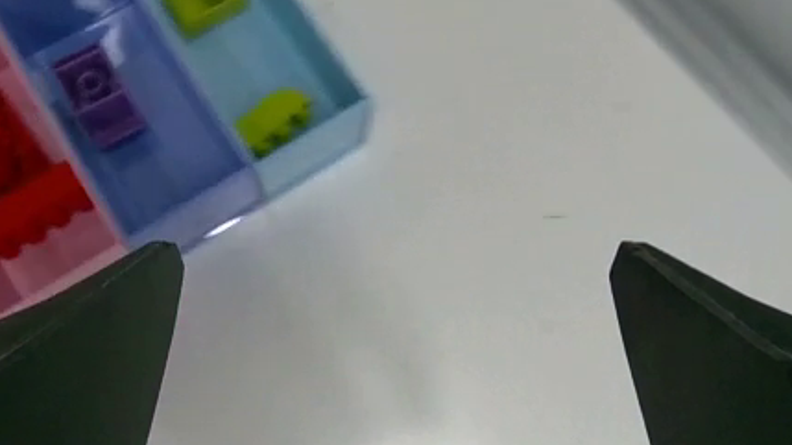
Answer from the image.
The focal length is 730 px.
To tow the purple lego at pixel x=109, y=119 closer to the centre of the photo, which side of it should the rope be tied to, right or left?

Right

Would it be wrong to say the purple lego at pixel x=109, y=119 is in the right half of the picture?

Yes

